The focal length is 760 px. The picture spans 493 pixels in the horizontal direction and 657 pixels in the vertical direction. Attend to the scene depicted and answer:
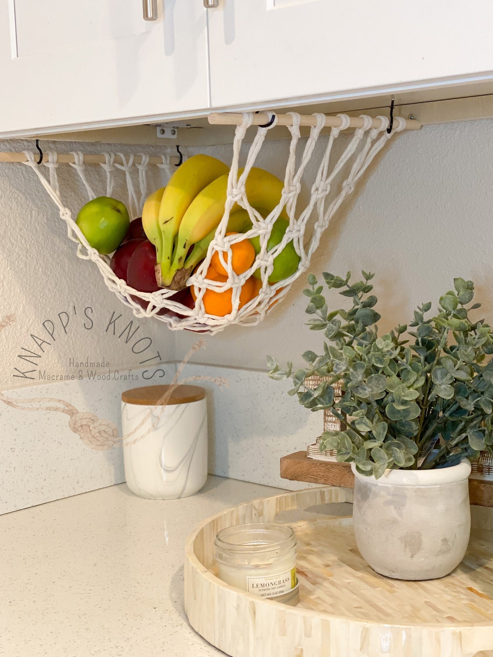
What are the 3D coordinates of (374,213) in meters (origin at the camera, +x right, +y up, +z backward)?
(0.17, 0.15, -1.01)

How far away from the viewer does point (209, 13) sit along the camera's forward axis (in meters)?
0.69

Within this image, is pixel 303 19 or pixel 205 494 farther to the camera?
pixel 205 494

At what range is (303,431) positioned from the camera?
1093 millimetres

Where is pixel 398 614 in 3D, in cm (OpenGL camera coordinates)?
(14, -26, -69)

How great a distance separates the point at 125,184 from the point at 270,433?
0.45 metres

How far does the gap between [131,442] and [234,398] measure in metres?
0.17

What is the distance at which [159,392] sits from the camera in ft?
3.77

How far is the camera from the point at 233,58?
0.68m

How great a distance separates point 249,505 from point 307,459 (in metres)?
0.09

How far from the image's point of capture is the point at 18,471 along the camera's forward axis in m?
1.08

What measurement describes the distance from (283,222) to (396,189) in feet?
0.55

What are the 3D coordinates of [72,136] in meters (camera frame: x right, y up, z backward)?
(-0.23, 0.26, -1.02)

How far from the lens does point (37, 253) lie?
1099 mm

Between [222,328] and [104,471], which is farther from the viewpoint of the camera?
[104,471]

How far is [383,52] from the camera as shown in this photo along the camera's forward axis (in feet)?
1.94

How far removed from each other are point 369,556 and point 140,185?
669 millimetres

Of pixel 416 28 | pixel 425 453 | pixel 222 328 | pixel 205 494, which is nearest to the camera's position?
pixel 416 28

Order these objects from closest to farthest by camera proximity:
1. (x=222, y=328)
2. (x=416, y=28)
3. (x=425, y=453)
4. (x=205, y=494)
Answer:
(x=416, y=28), (x=425, y=453), (x=222, y=328), (x=205, y=494)

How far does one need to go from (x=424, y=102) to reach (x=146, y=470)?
63cm

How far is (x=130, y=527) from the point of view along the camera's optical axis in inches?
40.0

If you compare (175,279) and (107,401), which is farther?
(107,401)

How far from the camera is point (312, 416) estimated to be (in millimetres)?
1087
